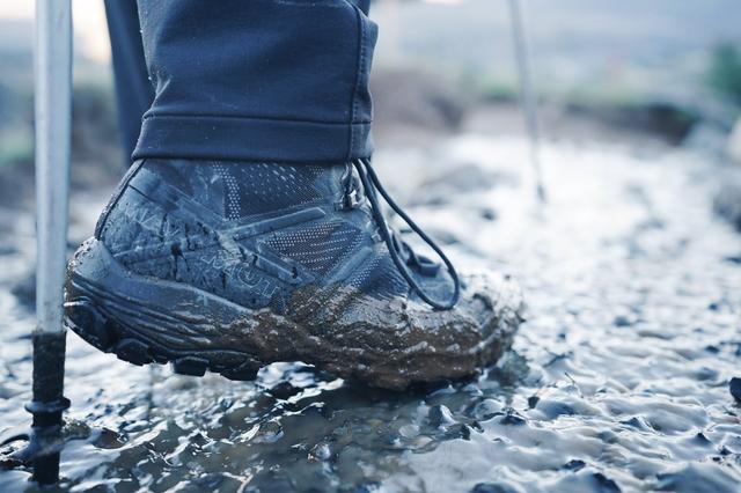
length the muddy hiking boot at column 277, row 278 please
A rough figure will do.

287 millimetres

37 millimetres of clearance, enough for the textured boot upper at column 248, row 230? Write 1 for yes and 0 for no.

0

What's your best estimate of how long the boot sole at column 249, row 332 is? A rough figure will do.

272 millimetres

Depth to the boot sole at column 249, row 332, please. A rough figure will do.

616 millimetres

